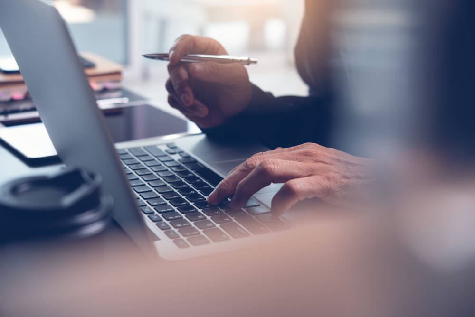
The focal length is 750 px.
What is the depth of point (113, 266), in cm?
67.4
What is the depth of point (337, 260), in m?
0.698
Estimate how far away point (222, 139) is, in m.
1.036
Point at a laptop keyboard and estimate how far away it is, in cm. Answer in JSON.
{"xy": [187, 199], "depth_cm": 83.7}
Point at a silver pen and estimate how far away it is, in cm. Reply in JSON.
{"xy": [204, 58], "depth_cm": 100.7}
